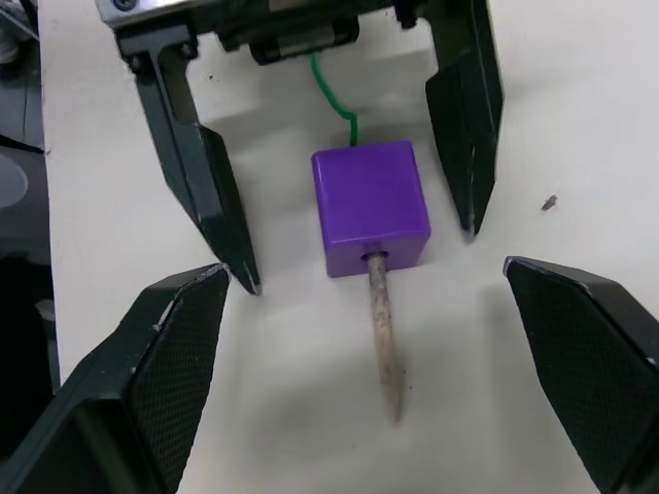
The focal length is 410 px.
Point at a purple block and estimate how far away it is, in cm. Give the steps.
Location: (369, 195)
Opposite edges: (364, 146), (378, 250)
Apparent size = sqrt((378 - 364)^2 + (250 - 146)^2) = 105 px
Real size: about 2.9 cm
Depth = focal length * real size / apparent size = 410 * 2.9 / 105 = 11.3 cm
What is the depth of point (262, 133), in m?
0.14
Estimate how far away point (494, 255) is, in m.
0.12
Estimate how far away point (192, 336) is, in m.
0.08
